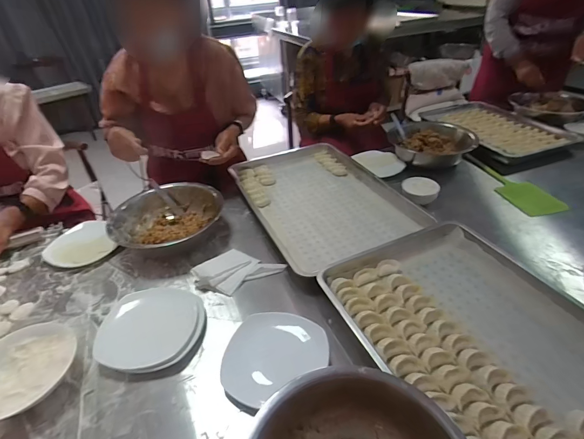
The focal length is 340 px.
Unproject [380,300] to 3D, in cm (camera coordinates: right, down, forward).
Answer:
(17.3, 15.9, 67.1)

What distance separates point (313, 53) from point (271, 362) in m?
1.18

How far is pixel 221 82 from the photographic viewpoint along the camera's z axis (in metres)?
1.06

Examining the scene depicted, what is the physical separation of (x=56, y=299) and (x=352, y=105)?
130.6cm

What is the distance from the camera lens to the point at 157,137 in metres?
1.11

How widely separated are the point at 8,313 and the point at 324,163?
928 mm

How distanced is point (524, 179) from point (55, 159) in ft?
6.45

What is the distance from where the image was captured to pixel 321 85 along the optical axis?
1430mm

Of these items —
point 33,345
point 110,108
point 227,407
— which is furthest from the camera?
point 110,108

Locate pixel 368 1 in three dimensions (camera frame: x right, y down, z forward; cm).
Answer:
(26.2, -74.1, 116.4)

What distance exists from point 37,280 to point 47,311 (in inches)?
5.35

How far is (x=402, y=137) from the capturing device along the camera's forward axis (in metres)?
1.20

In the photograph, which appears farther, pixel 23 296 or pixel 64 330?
pixel 23 296

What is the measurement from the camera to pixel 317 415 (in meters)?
0.51

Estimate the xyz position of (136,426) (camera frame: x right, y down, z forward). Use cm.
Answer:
(-24.4, 32.4, 53.5)

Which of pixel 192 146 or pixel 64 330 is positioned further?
pixel 192 146

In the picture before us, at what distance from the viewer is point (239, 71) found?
3.494ft

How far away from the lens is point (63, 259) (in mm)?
857

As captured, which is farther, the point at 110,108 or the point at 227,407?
the point at 110,108

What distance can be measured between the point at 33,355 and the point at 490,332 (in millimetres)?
827

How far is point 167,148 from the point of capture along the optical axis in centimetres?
113.0

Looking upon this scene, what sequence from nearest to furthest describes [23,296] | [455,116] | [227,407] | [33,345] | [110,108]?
[227,407] → [33,345] → [23,296] → [110,108] → [455,116]

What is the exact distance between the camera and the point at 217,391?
0.57 m
